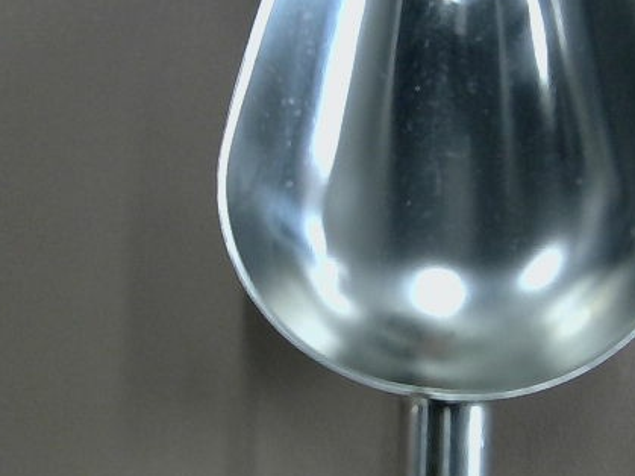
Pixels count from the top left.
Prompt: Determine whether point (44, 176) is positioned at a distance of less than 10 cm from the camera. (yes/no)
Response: no

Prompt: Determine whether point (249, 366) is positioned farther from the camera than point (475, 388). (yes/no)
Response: yes

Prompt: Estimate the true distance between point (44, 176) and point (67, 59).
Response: The distance is about 3.4 cm.

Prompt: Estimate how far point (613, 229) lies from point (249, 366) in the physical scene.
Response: Best guess: 9.9 cm.

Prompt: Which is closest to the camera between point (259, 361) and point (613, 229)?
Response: Point (613, 229) sits closer.

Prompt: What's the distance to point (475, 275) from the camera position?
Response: Maybe 16.9 cm.

